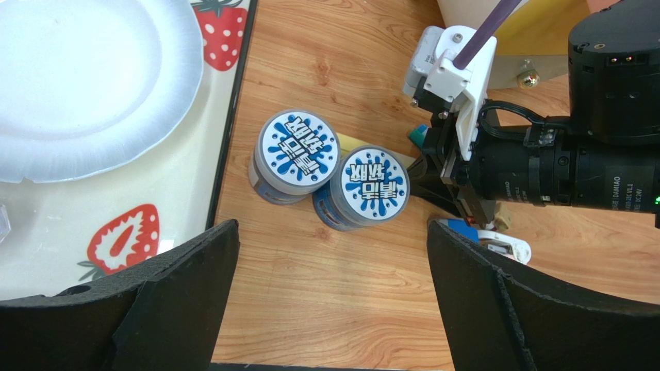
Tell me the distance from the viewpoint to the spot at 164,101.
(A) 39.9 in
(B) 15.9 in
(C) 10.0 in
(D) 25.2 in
C

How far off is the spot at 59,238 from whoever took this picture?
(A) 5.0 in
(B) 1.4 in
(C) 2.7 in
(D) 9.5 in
D

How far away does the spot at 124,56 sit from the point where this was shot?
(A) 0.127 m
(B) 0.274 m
B

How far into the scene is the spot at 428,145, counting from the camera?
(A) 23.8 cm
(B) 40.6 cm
A

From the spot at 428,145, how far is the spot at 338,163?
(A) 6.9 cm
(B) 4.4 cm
A

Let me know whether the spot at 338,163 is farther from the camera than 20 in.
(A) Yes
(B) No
B

